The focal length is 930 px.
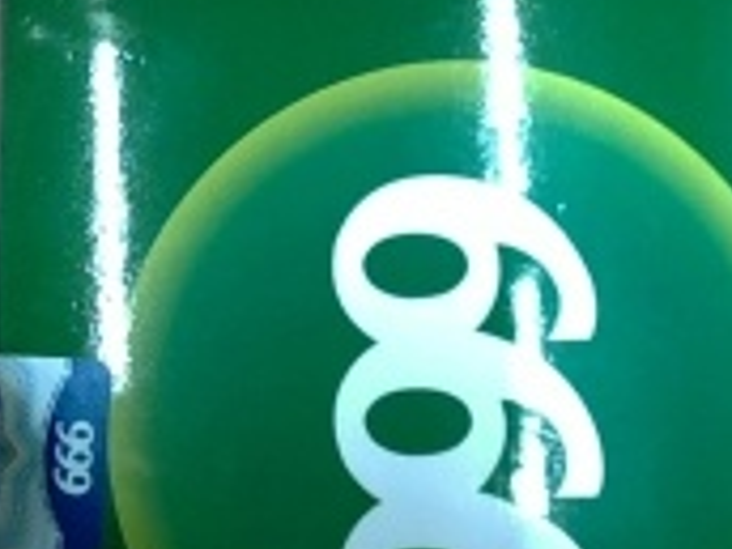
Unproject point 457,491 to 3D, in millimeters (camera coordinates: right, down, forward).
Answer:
(7, 17, 74)

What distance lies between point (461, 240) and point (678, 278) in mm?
18

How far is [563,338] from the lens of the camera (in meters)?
0.07

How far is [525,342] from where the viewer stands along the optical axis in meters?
0.07

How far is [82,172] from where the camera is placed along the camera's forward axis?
0.07m

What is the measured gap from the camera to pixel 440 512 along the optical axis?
0.07m

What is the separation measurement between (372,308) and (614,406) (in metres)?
0.02

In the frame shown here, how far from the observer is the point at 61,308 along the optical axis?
0.07 m

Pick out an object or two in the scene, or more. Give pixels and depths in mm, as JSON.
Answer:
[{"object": "green carton", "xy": [448, 321], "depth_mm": 74}]

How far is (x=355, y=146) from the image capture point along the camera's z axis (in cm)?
7.4

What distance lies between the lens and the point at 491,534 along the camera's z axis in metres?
0.07

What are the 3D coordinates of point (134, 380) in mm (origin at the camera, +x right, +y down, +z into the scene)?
(-19, 8, 74)

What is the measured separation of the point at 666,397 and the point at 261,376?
32 mm

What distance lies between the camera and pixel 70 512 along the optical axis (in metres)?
0.07
